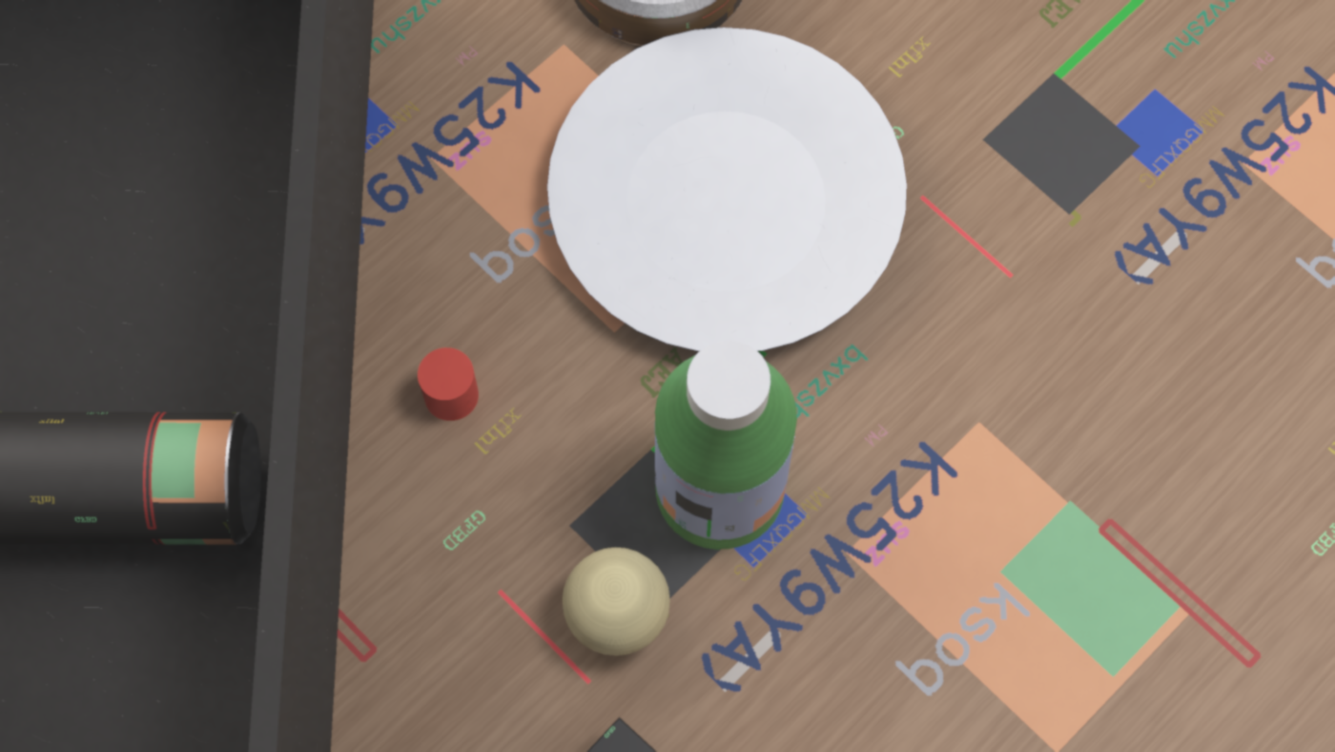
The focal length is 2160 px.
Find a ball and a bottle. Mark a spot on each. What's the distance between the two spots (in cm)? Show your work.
Ball: at (616, 601), depth ≈ 84.0 cm
Bottle: at (723, 446), depth ≈ 79.5 cm
Difference across the image ≈ 7.4 cm
Depth difference = 84.0 − 79.5 = 4.5 cm
Distance = √(difference across the image² + depth difference²) = √(7.4² + 4.5²) = 8.7 cm
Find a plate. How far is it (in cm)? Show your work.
Position in the image: (727, 189)
Edges: (548, 188), (905, 188)
Apparent size = 905 − 548 = 357 px
True size ≈ 15.3 cm
Distance from the camera = focal length × true size ÷ apparent size = 2160 × 15.3 ÷ 357 = 92.6 cm
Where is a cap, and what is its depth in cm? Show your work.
Position in the image: (448, 384)
Edges: (438, 349), (459, 419)
Apparent size = √((459 − 438)² + (419 − 349)²) = 73 px
True size ≈ 3.1 cm
Distance from the camera = focal length × true size ÷ apparent size = 2160 × 3.1 ÷ 73 = 91.7 cm
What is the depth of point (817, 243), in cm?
93.4
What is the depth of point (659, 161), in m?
0.95
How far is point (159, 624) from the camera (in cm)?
87.6
